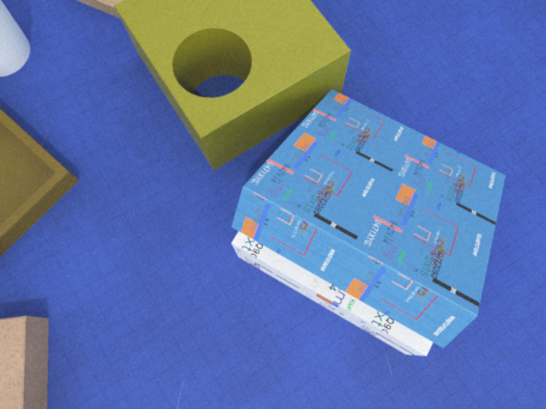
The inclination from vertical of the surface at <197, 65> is 0 deg.
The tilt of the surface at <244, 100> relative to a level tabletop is 0 deg.
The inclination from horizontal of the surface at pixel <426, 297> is 59 deg.
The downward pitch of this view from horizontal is 73 deg.
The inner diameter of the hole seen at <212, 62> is 4.9 cm.
